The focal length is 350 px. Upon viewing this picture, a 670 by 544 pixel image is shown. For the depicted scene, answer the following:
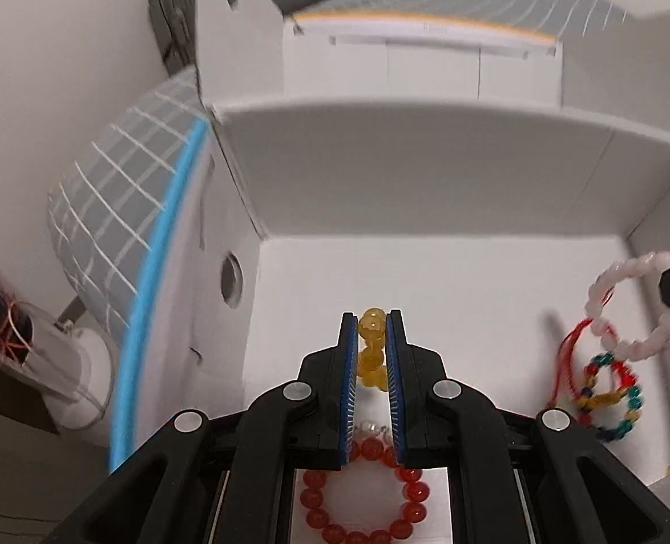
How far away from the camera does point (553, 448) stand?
53mm

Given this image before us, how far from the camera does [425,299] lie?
0.23m

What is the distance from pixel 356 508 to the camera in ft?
0.57

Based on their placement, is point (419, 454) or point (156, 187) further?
point (156, 187)

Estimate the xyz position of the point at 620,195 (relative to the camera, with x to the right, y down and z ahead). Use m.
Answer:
(0.212, -0.053, 0.194)

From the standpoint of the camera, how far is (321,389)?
0.08 m

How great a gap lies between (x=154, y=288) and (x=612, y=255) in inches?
12.85

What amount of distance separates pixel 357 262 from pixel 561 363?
0.16m

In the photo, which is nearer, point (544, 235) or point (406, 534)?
point (406, 534)

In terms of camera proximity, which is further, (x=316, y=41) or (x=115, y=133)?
(x=115, y=133)

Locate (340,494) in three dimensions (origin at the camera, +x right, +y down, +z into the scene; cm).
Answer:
(0.0, 13.3, 17.9)

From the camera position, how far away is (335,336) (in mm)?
227

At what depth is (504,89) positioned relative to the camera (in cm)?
33.4

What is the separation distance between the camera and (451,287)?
9.27 inches

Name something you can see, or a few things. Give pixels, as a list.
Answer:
- yellow bead bracelet (372,329)

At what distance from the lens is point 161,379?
4.74 inches

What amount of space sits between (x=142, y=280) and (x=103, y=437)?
0.87m

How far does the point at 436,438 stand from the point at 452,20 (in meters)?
0.42
